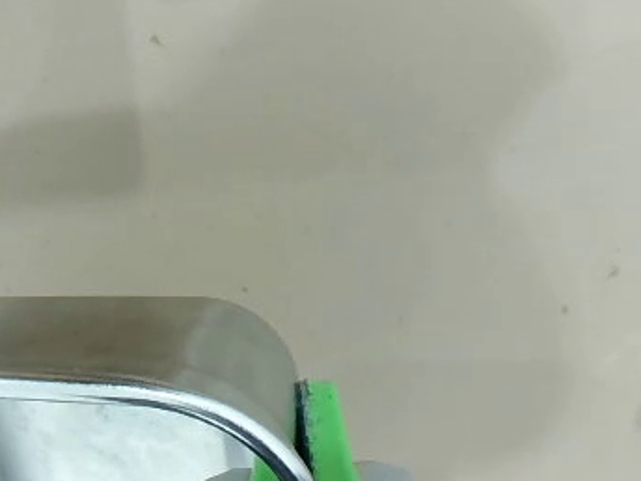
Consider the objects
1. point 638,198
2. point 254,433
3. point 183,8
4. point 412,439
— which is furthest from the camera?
point 412,439

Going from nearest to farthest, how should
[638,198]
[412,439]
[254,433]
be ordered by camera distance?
[254,433], [638,198], [412,439]

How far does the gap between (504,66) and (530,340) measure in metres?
0.104

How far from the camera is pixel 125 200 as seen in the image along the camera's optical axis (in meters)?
0.228

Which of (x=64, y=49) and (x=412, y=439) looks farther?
(x=412, y=439)

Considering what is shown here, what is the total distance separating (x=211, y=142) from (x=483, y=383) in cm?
13.7

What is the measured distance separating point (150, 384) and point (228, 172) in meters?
0.124

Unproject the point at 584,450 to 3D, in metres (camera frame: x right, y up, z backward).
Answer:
(0.115, -0.090, -0.269)

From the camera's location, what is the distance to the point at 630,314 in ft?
0.816

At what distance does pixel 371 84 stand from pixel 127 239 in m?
0.100

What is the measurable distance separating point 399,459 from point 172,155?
150mm

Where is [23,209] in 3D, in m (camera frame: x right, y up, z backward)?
(-0.107, 0.012, -0.228)

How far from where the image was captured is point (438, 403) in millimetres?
258

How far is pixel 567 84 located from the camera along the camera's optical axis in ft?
0.723

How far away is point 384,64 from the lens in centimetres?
21.7

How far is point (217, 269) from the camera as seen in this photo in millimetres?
238

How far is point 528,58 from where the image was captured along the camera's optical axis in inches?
8.55

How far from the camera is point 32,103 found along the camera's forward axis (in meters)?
0.216

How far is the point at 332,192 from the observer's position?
23.0cm

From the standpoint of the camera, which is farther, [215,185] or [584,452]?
[584,452]

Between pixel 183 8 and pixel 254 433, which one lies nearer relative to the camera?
pixel 254 433

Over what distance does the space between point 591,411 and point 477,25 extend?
0.163 meters

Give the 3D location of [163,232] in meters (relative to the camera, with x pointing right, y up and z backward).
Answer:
(-0.055, 0.003, -0.232)
